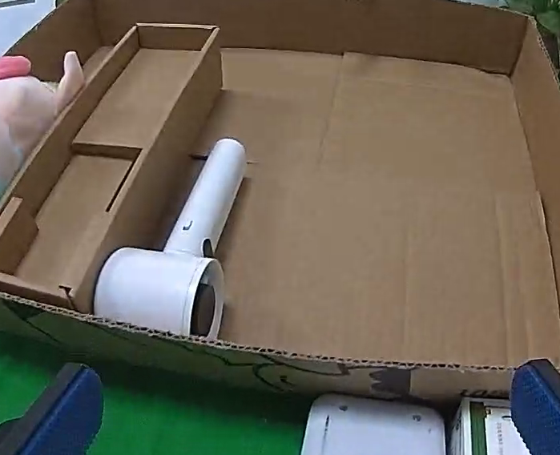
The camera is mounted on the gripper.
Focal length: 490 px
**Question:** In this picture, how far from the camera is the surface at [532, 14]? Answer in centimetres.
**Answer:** It's 84.3 cm away.

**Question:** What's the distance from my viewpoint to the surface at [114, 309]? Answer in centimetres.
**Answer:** The surface at [114, 309] sits about 23.5 cm away.

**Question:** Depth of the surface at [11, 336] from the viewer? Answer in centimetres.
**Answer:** 27.9 cm from the camera.

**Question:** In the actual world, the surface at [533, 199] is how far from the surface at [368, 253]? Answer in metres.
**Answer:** It comes to 0.137 m.

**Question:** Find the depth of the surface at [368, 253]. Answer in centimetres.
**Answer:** It's about 31.1 cm away.

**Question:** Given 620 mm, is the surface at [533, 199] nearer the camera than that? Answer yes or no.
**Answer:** Yes

